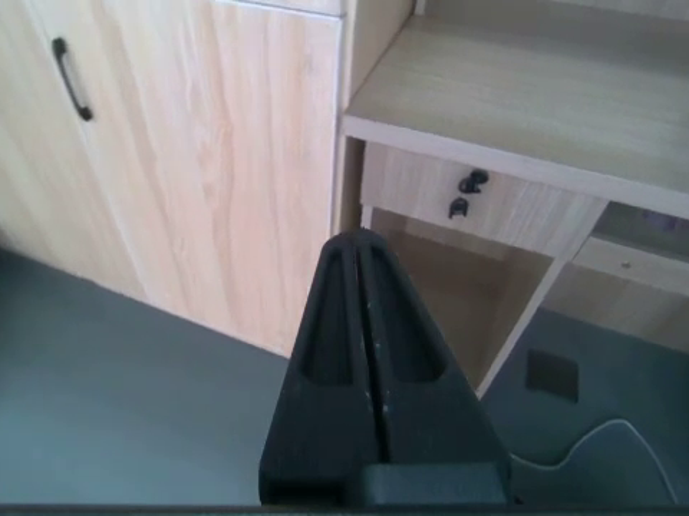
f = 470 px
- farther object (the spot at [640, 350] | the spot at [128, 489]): spot at [640, 350]
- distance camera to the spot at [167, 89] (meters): 0.632
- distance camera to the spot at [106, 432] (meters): 0.930
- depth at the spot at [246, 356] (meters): 1.051
